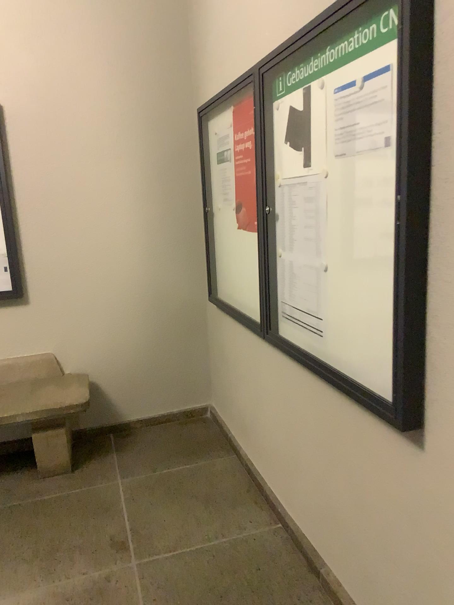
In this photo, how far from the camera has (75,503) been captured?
255cm

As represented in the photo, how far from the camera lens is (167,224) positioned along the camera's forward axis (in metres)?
3.23

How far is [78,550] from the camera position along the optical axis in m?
2.21

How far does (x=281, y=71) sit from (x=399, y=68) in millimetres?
718

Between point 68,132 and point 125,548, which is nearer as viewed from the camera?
point 125,548

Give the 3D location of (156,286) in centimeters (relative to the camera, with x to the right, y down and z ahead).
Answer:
(-46, -6, 327)

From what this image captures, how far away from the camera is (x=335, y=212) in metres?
1.59

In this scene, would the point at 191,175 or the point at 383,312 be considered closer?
the point at 383,312

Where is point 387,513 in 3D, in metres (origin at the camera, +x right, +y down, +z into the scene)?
(0.48, 0.64, 1.48)

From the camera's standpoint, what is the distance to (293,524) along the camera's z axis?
7.07ft

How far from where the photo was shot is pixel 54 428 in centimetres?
278

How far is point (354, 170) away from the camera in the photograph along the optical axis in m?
1.46

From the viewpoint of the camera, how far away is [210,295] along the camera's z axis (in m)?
3.17

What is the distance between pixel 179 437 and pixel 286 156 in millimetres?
2015

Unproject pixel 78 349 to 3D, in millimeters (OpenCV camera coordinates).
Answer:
(-942, 344, 3195)

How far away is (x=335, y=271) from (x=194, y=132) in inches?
72.4

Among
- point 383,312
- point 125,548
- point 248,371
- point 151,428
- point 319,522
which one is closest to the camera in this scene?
point 383,312

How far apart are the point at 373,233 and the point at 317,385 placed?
2.29 feet

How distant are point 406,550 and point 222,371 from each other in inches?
71.8

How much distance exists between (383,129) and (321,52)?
43 centimetres

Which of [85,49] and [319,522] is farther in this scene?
[85,49]

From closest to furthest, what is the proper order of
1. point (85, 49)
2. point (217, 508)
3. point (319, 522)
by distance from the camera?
point (319, 522) < point (217, 508) < point (85, 49)

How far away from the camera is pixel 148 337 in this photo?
10.9 feet
